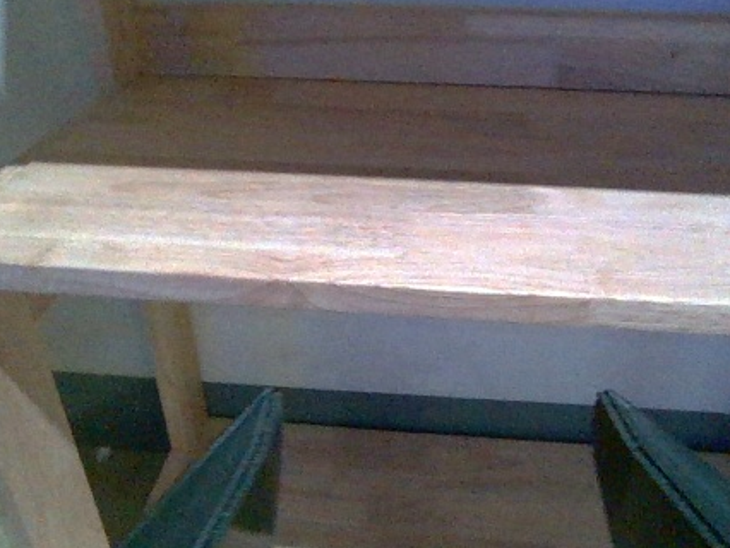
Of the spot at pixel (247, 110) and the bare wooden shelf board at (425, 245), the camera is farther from the spot at pixel (247, 110).
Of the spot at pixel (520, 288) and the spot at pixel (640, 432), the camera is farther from the spot at pixel (520, 288).
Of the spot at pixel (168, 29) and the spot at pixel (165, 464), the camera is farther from the spot at pixel (165, 464).
